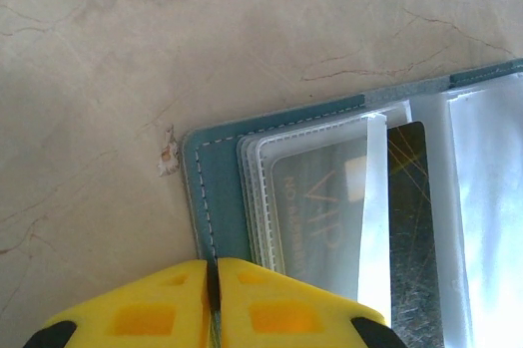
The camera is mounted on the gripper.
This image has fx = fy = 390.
- If the small pale scrap seen at <164, 158> were pushed sideways toward the image's nearest edge, would it go right or left?
- Left.
- To widen the gap between the pale grey card seen at <323, 209> and the small pale scrap seen at <164, 158> by moving only the pale grey card seen at <323, 209>, should it be shoved right or left in the image?
- Right.
